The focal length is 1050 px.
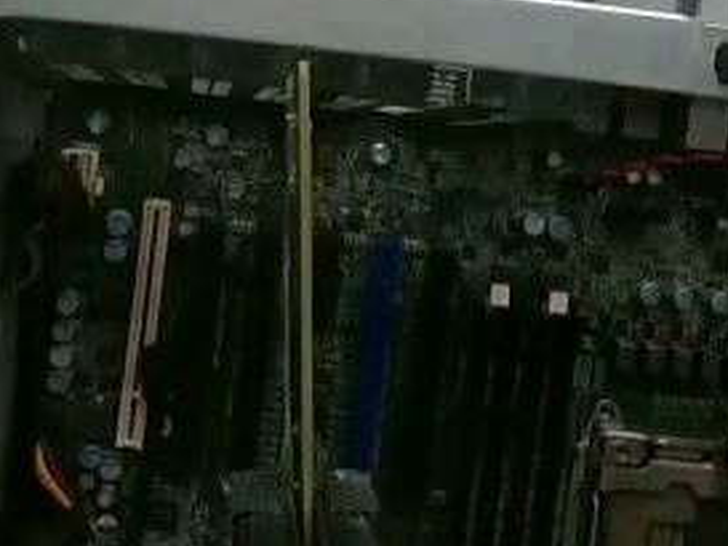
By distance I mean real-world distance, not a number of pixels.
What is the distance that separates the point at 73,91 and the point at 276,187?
0.261ft

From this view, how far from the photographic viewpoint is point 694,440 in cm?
40.4

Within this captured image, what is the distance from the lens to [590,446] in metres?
0.398

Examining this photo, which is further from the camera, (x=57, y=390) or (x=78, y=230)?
(x=57, y=390)

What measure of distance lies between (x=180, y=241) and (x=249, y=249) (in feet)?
0.083

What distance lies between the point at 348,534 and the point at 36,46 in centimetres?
16.7

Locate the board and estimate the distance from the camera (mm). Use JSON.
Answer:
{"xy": [580, 283], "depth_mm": 392}

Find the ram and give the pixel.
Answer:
(300, 307)

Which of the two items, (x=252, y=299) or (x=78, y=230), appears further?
(x=252, y=299)

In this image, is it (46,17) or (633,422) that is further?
(633,422)

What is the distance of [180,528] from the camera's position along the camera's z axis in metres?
0.383

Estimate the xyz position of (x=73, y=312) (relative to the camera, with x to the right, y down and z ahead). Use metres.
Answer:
(-0.102, 0.014, 0.362)

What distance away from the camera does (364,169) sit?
1.239 ft

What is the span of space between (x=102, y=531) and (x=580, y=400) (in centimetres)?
17.8

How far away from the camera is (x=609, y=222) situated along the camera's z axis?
393 mm

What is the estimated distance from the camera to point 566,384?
0.396m

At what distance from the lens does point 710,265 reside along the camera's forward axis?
0.401 m

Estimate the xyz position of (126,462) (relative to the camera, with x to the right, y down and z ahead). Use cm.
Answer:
(-8.5, 6.7, 37.4)

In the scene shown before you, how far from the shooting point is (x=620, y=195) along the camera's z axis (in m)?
0.392
